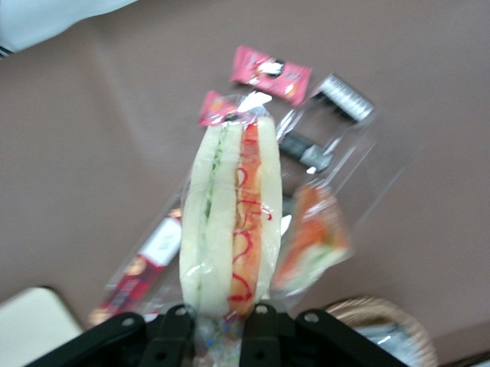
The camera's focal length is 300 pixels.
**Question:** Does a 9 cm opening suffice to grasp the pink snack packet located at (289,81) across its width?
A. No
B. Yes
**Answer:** B

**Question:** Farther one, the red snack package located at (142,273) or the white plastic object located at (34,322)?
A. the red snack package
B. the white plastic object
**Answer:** B

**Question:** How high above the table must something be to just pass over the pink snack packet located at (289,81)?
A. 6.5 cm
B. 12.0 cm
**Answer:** A

